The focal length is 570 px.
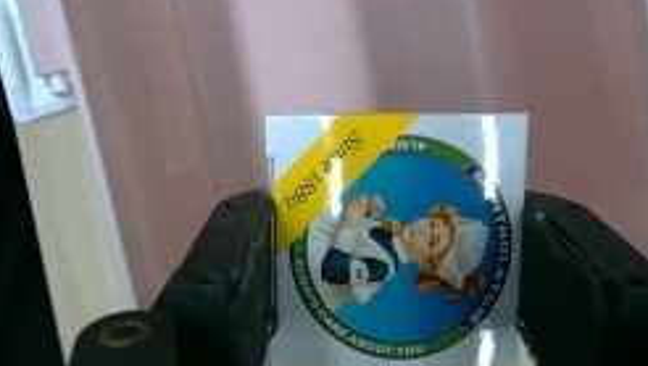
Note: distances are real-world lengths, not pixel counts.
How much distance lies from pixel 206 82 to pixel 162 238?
0.109 metres

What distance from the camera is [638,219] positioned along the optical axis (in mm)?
180

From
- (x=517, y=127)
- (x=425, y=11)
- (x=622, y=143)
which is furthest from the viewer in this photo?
(x=425, y=11)

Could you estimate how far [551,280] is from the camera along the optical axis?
0.280 feet

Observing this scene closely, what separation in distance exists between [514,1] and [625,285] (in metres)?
0.209

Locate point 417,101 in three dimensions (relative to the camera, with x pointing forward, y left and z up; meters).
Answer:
(0.276, -0.045, 0.039)

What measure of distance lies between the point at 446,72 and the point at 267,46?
0.284 feet

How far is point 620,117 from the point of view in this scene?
18.6 cm

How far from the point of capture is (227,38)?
27.3 centimetres

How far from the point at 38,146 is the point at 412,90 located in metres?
0.180

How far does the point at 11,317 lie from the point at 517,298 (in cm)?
34.8

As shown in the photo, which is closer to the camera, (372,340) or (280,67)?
(372,340)

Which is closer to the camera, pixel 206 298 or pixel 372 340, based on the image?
pixel 206 298

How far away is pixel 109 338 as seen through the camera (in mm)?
68

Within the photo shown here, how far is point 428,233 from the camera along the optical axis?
0.319ft

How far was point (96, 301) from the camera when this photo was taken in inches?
11.09

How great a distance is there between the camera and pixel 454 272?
98 millimetres

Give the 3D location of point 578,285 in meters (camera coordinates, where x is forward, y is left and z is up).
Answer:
(0.077, -0.035, -0.014)

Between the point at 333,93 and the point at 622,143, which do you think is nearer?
the point at 622,143

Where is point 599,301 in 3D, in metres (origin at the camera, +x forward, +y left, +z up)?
(0.072, -0.036, -0.015)

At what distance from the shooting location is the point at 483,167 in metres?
0.096

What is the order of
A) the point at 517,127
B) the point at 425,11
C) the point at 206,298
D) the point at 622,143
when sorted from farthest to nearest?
the point at 425,11, the point at 622,143, the point at 517,127, the point at 206,298

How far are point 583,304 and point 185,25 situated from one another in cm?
23.8
